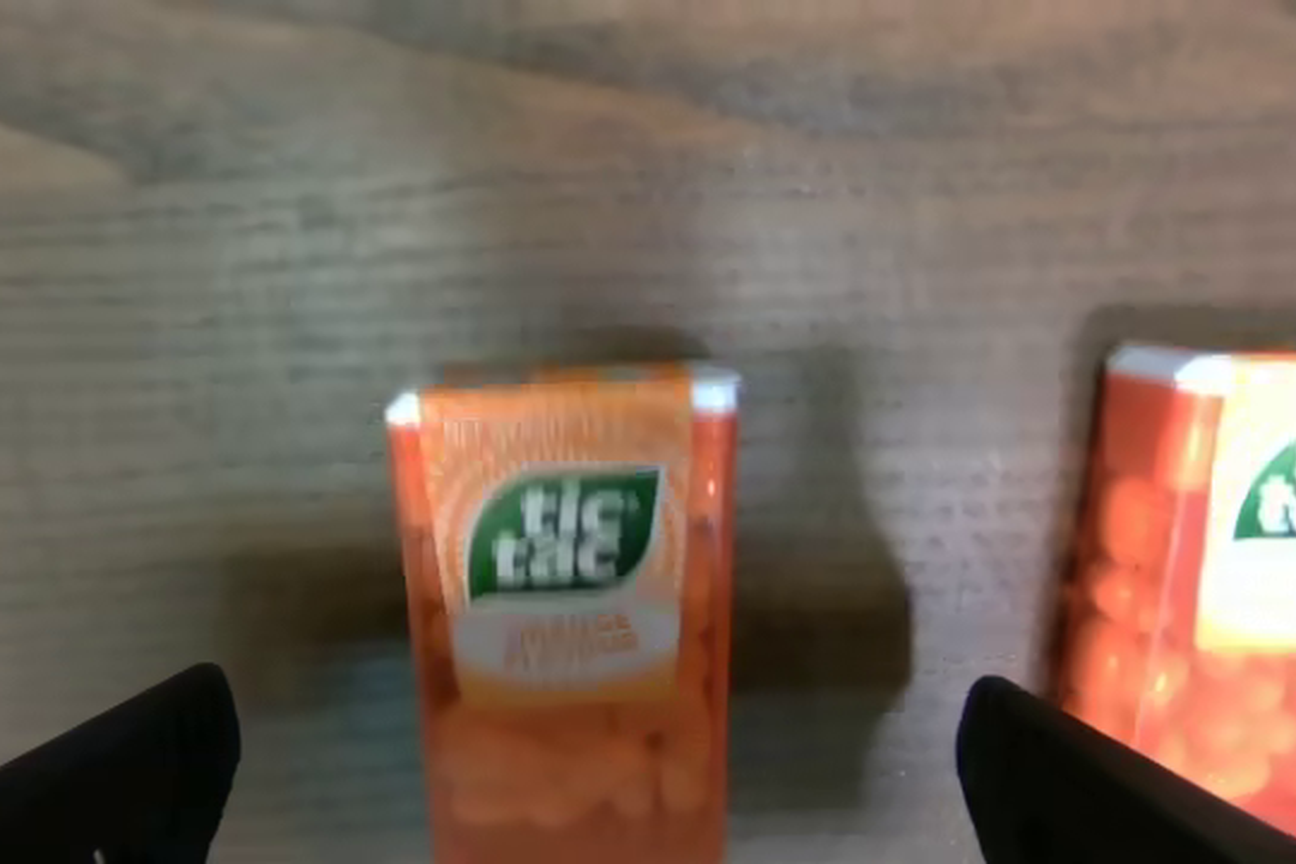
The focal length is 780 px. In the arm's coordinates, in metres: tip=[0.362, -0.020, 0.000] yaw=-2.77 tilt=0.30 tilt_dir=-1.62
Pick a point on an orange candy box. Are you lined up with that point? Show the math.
Orange candy box: pixel (560, 627)
Where the gripper would land: (582, 721)
Error right in the picture ≈ -0.002 m
Error up in the picture ≈ 0.016 m
Picture right, in the arm's axes = (cos(yaw), sin(yaw)) = (cos(-2.77), sin(-2.77)) = (-0.932, -0.363)
Picture up, in the arm's axes = (-sin(yaw), cos(yaw)) = (0.363, -0.932)
Move = error right × picture right + error up × picture up = -0.002 × (-0.932, -0.363) + 0.016 × (0.363, -0.932) = (0.008, -0.014) m
Target = tip + move = (0.362, -0.020) + (0.008, -0.014) = (0.370, -0.034) m
Length of the move = √(0.008² + (-0.014)²) = 0.016 m
Lined up (within 0.02 m)? 0.016 < 0.02, so yes
